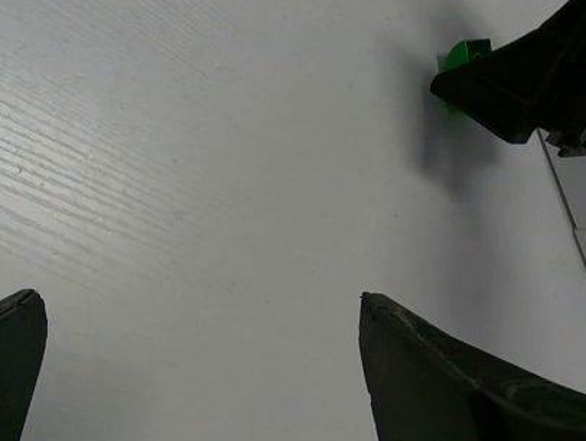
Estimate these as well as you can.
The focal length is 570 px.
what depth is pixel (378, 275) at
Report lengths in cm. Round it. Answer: 37
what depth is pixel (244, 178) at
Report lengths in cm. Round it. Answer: 31
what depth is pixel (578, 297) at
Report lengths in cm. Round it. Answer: 55
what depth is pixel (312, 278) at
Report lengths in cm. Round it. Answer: 34
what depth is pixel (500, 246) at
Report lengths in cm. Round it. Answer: 47
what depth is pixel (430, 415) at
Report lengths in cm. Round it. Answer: 10
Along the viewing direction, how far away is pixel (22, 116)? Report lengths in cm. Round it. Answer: 23
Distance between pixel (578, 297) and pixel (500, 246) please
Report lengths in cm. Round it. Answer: 13
